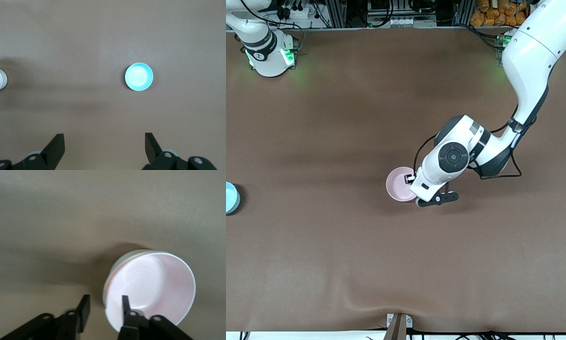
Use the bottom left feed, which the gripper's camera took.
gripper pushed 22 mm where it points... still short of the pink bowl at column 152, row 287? Yes.
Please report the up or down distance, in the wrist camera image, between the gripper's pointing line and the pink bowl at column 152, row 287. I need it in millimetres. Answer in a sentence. Jog 13 mm up.
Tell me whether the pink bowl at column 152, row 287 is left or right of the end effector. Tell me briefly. My answer: right.
